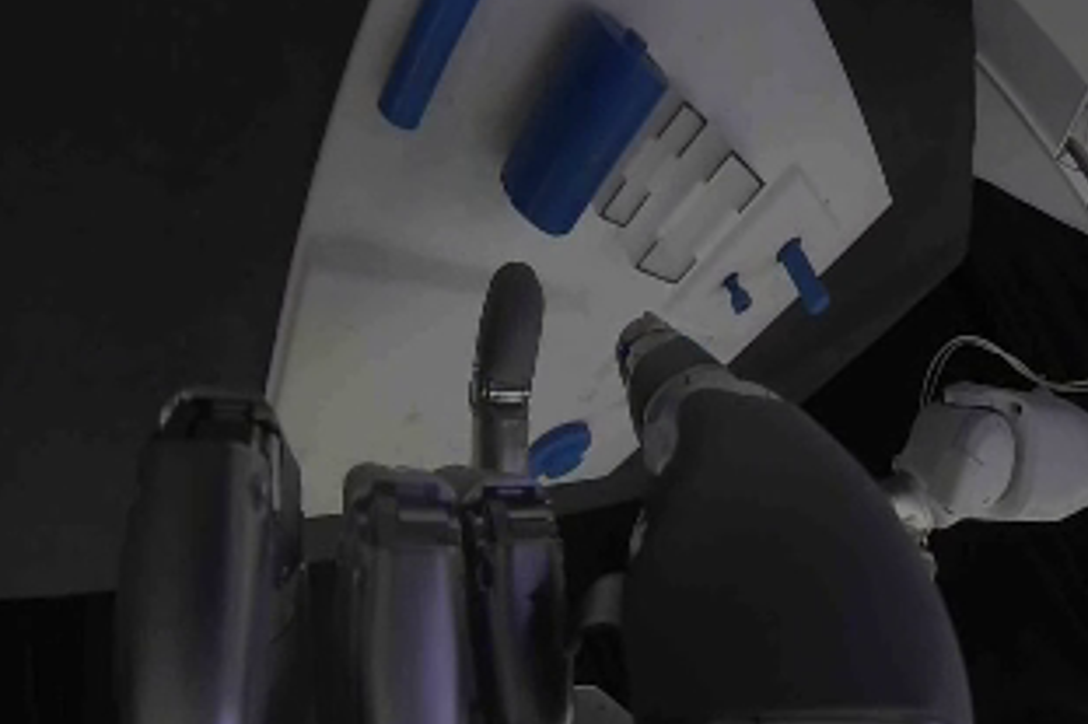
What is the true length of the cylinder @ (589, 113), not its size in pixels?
2.4in
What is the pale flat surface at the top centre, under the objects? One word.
Table
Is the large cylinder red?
No, it is blue.
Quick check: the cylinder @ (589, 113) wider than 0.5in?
yes
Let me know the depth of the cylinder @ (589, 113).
5.3in
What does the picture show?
A dark metallic robot hand reaches over a pale tabletop with several blue objects and some black outlined markings on it.
